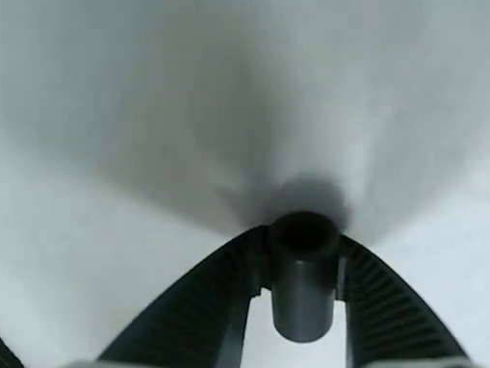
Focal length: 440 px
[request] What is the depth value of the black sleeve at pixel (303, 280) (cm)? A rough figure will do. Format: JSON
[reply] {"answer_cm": 12}
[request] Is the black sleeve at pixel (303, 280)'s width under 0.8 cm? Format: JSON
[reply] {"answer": false}
